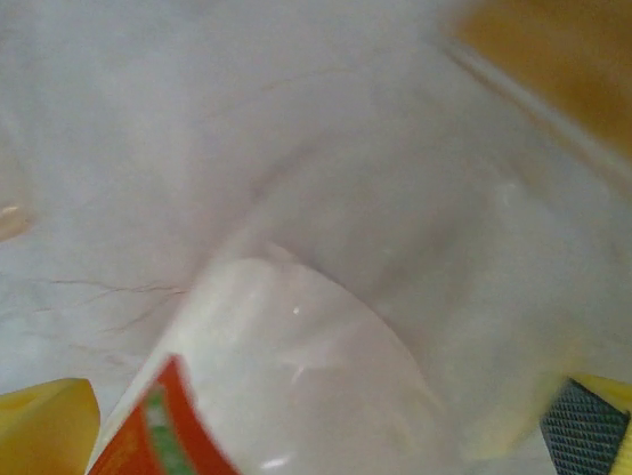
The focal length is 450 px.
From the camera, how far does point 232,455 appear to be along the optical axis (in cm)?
13.0

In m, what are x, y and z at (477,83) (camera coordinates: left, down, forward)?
(-0.030, -0.029, 0.084)

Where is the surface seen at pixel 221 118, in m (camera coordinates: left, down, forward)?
(0.022, -0.028, 0.104)

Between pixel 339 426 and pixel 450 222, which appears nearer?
pixel 450 222

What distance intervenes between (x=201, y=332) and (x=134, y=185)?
44mm

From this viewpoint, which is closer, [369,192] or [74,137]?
[369,192]

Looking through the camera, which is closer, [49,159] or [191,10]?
[191,10]

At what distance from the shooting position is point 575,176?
84mm

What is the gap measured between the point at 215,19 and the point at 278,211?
4.5cm

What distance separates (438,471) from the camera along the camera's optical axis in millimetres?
120

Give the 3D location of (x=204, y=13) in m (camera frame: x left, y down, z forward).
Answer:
(0.024, -0.049, 0.096)

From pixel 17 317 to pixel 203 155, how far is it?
0.106 m

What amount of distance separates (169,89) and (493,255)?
83 mm

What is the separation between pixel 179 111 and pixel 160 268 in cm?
4.6

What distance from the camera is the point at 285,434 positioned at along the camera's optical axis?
0.124 meters

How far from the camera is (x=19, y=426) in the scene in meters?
0.071

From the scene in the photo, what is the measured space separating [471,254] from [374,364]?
0.038m

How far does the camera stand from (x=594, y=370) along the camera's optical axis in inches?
3.83

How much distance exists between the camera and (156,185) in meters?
0.117

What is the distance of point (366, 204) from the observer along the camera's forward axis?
0.329ft

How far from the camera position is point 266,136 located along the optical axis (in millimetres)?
102
